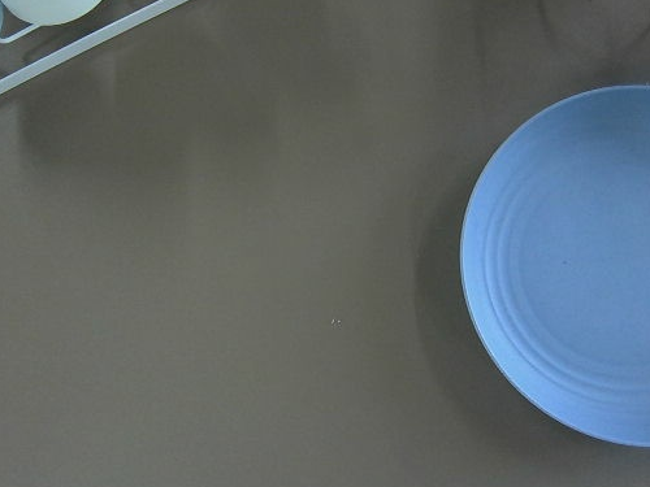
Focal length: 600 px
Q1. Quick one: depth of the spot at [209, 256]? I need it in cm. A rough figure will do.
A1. 41 cm

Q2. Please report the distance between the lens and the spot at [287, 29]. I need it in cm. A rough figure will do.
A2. 43 cm

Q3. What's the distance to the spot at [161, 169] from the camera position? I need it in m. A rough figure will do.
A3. 0.42 m

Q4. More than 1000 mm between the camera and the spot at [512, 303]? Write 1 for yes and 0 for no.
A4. 0

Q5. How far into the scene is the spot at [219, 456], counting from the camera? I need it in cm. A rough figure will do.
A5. 40 cm

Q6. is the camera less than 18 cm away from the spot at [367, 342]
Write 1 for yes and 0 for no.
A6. 0

